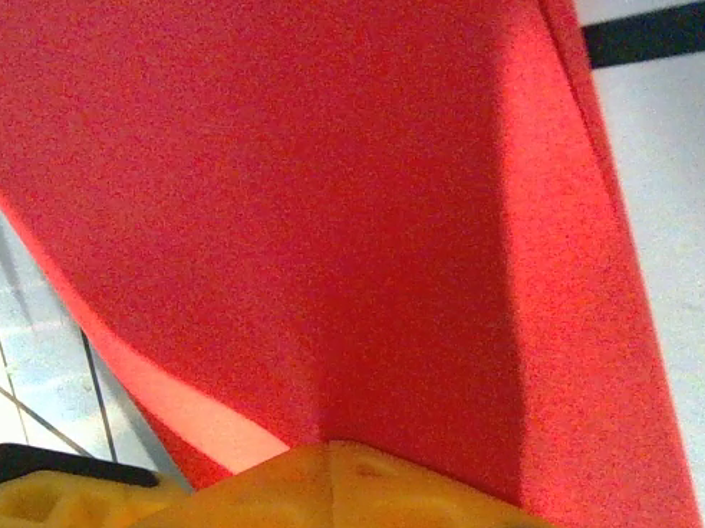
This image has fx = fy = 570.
(1) the paper at (290, 129) further than 4.4 cm from cam
True or false?
Solution: true
(2) point (694, 332) further than 12 cm from cam
True or false?
Solution: false
(3) point (226, 42) further than 20 cm from cam
True or false?
Solution: false
(4) point (293, 415) further than 21 cm from cam
True or false?
Solution: false
(5) point (168, 346) further than 20 cm from cam
True or false?
Solution: false
